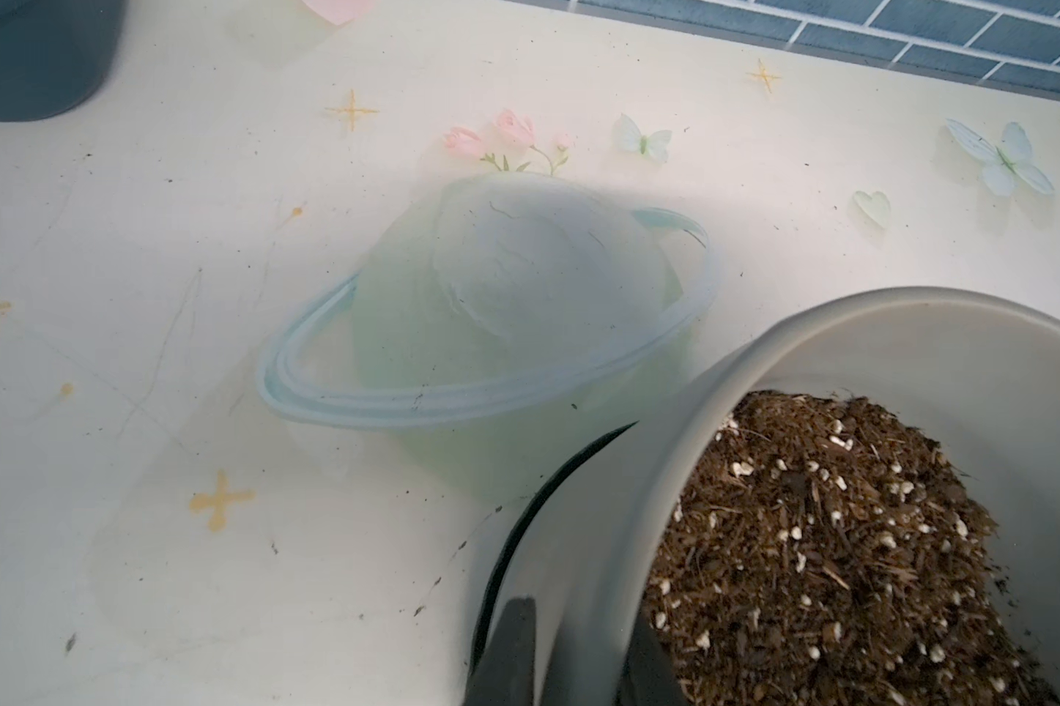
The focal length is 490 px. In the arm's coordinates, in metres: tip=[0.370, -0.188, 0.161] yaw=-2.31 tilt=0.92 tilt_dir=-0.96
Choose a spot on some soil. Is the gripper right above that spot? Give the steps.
Soil: at (819, 610)
Going straight down, the gripper lands at: (481, 580)
Gap right in the picture ≈ 0.097 m
Gap up in the picture ≈ -0.006 m
Picture right, in the arm's axes = (cos(yaw), sin(yaw)) = (cos(-2.31), sin(-2.31)) = (-0.674, -0.739)
Picture up, in the arm's axes = (-sin(yaw), cos(yaw)) = (0.739, -0.674)
Move = gap right × picture right + gap up × picture up = 0.097 × (-0.674, -0.739) + (-0.006) × (0.739, -0.674) = (-0.070, -0.068) m
Goal = tip + move = (0.370, -0.188) + (-0.070, -0.068) = (0.300, -0.256) m
Distance to move = √((-0.070)² + (-0.068)²) = 0.098 m
Lined up (within 0.02 m)? 0.098 ≥ 0.02, so no
